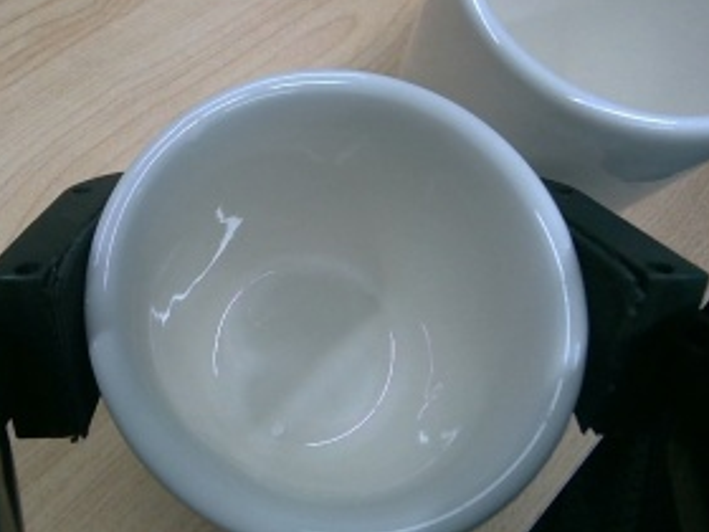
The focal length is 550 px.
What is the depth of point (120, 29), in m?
0.166
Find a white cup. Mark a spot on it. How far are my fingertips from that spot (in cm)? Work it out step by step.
Where the fingertips would meet: pixel (305, 207), depth ≈ 10.8 cm
White cup: pixel (338, 307), depth ≈ 11.2 cm
Ahead = object depth − fingertip depth = 11.2 − 10.8 = 0.4 cm
Right of the fingertips ≈ 0.7 cm
Down from the fingertips ≈ 2.0 cm
Distance = √(ahead² + right² + down²) = √(0.4² + 0.7² + 2.0²) = 2.2 cm
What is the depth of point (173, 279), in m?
0.099
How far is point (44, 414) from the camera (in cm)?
7.9
